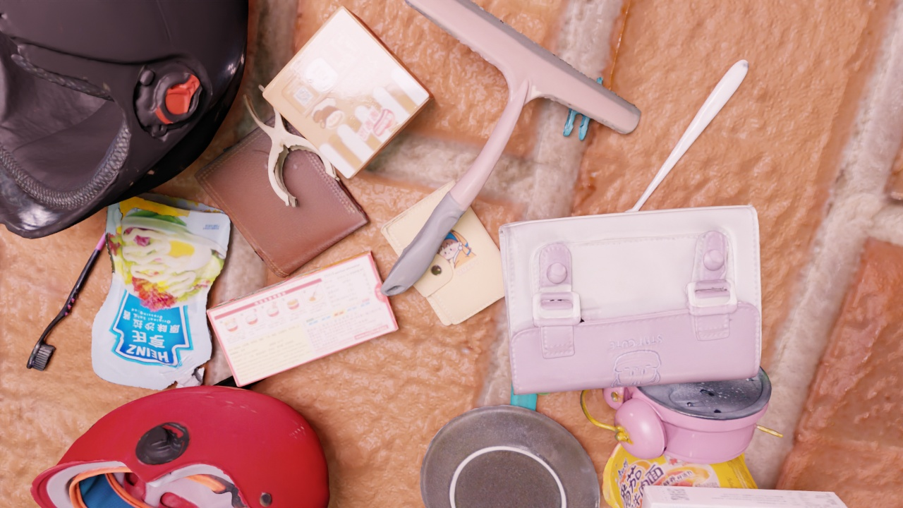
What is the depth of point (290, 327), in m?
0.580
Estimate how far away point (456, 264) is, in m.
0.577
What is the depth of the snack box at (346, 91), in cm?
52.9
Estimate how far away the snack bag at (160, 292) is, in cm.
60.1
